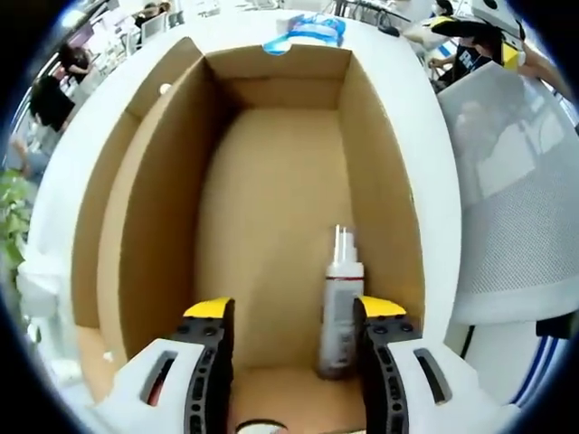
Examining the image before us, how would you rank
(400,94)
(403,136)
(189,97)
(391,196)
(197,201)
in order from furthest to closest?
1. (400,94)
2. (403,136)
3. (197,201)
4. (189,97)
5. (391,196)

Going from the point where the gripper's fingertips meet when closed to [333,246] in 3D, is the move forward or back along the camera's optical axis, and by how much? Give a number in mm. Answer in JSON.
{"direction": "forward", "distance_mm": 42}

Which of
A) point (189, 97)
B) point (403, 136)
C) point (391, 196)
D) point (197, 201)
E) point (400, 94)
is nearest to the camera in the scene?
point (391, 196)

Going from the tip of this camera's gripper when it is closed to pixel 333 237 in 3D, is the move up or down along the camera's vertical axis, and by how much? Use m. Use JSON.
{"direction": "up", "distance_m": 0.031}

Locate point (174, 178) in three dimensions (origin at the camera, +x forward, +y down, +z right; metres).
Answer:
(0.127, -0.029, -0.096)

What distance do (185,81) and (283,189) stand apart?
5.51 inches

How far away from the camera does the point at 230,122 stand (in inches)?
7.92

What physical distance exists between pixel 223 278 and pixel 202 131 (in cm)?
14.3

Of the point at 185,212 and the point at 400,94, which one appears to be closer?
the point at 185,212

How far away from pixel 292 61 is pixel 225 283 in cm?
22.0

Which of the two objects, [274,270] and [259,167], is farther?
[259,167]

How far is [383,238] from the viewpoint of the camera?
0.116m

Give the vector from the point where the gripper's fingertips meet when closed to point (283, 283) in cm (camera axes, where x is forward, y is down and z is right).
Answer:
(2.9, 0.6, -0.8)

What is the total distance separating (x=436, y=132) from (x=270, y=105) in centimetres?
25.5

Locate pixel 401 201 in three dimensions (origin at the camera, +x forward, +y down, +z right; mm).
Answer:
(95, -8, 58)

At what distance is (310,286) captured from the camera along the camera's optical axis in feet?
0.505

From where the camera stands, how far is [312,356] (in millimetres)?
133

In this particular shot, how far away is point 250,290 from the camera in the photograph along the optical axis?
0.149 meters

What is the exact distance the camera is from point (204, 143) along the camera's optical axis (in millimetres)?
170

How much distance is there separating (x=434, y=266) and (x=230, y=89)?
30.0 centimetres

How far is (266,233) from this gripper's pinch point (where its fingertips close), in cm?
5.8

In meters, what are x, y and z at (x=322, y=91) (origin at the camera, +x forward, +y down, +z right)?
(0.185, -0.142, 0.030)

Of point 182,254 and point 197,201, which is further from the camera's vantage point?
point 197,201

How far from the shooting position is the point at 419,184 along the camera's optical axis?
0.191 m

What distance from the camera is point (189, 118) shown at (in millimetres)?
136

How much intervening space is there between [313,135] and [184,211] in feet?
0.502

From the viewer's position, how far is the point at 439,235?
6.83 inches
